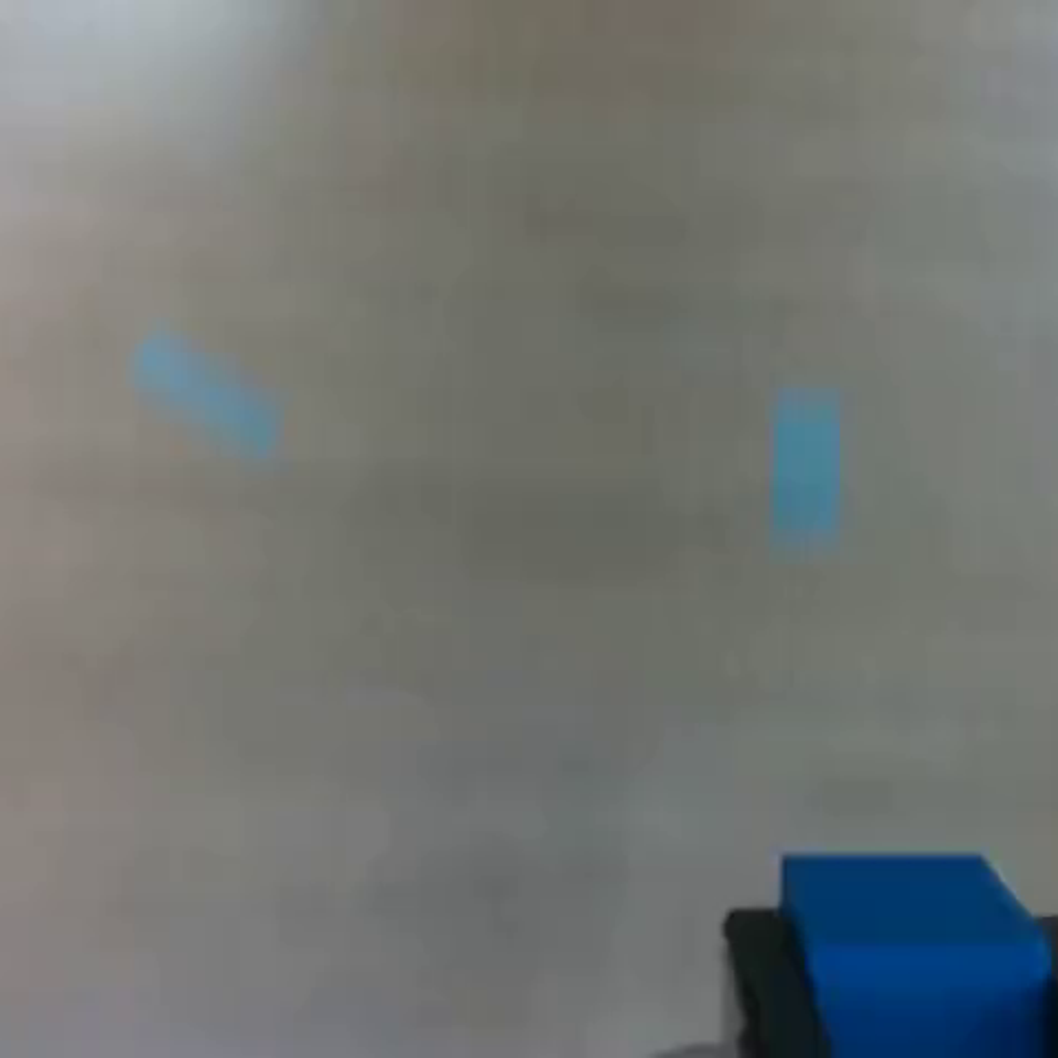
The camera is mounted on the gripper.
[INFO] true width of the light blue tape strip at (175, 375): 1.0 centimeters
[INFO] range to the light blue tape strip at (175, 375): 20.7 centimeters
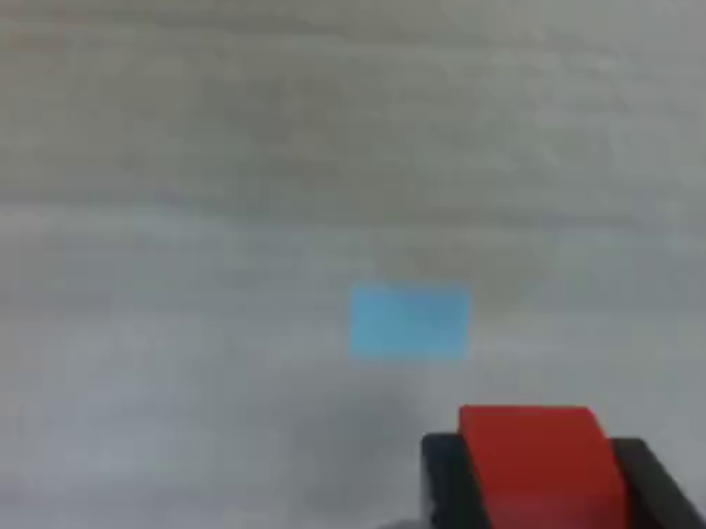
[INFO] range to the light blue tape strip: 19.8 centimeters
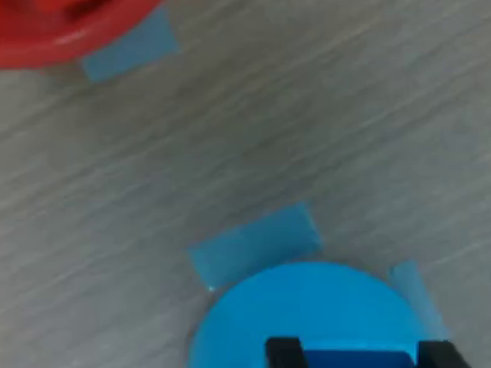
[INFO] range to the light blue tape strip at (282, 237): 25.2 centimeters
